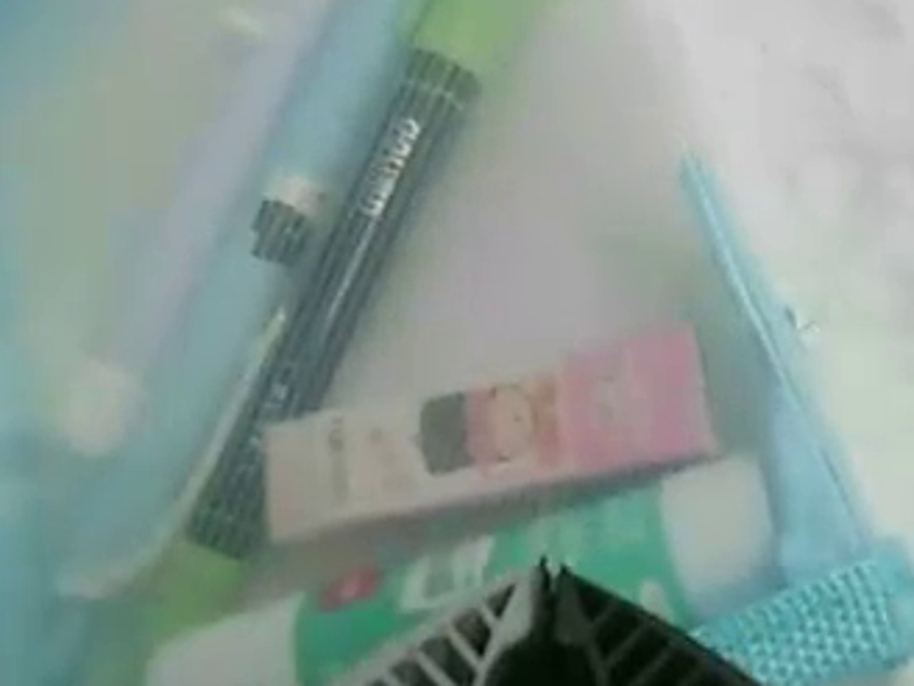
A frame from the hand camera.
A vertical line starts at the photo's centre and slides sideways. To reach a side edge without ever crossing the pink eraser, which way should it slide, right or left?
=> left
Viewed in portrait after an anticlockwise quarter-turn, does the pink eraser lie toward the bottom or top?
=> top
